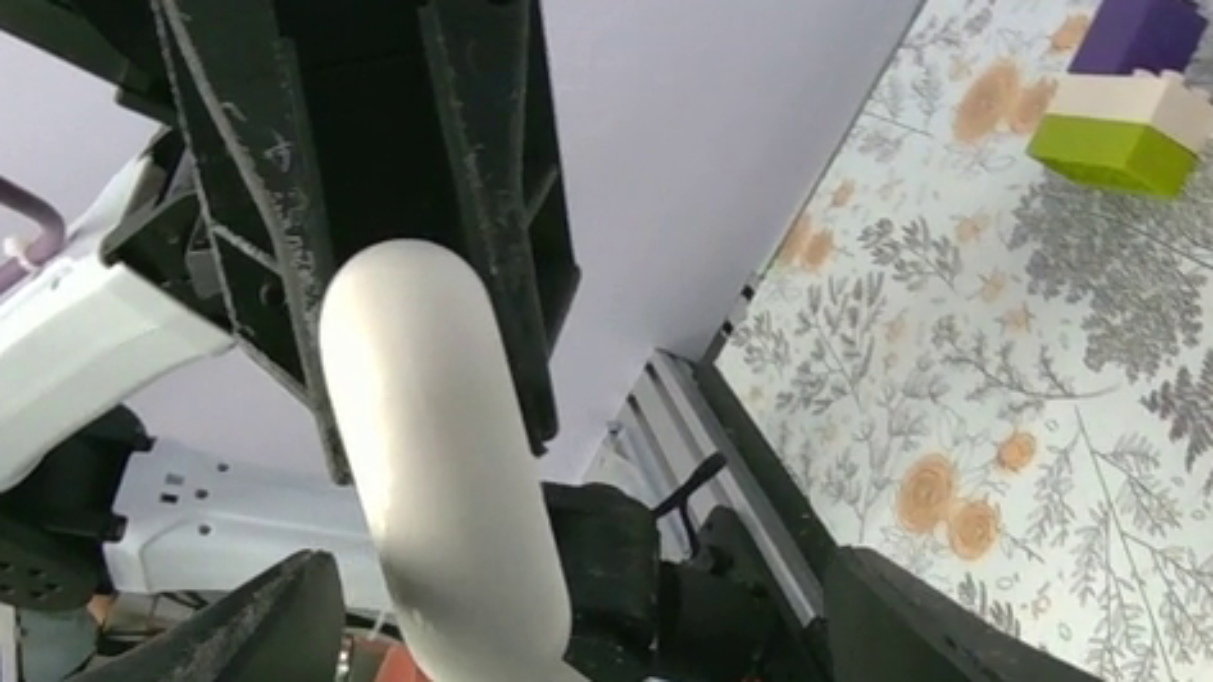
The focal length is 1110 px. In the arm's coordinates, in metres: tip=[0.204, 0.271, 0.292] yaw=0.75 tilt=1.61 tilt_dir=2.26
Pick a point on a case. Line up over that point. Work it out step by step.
Case: pixel (439, 460)
Spot straight below the gripper: (581, 569)
Offset right in the picture ~ 0.006 m, after correcting for the viewing angle (in raw pixels, the point is left of the landing spot)
Offset up in the picture ~ 0.004 m
Picture right, in the arm's axes = (cos(yaw), sin(yaw)) = (cos(0.75), sin(0.75)) = (0.732, 0.682)
Picture up, in the arm's axes = (-sin(yaw), cos(yaw)) = (-0.682, 0.732)
Move = offset right * picture right + offset up * picture up = 0.006 * (0.732, 0.682) + 0.004 * (-0.682, 0.732) = (0.002, 0.007) m
New position = tip + move = (0.204, 0.271) + (0.002, 0.007) = (0.206, 0.278) m
Length of the move = sqrt(0.002**2 + 0.007**2) = 0.007 m
Already lined up (within 0.02 m)? 0.007 < 0.02, so yes
